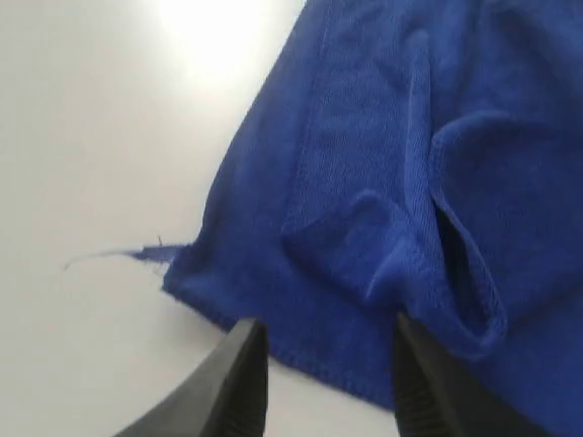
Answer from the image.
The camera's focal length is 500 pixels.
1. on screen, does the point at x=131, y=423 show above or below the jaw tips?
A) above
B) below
B) below
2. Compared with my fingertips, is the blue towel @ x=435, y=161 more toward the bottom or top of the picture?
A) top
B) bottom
A) top
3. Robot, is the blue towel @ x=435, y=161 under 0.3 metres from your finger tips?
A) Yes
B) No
A) Yes
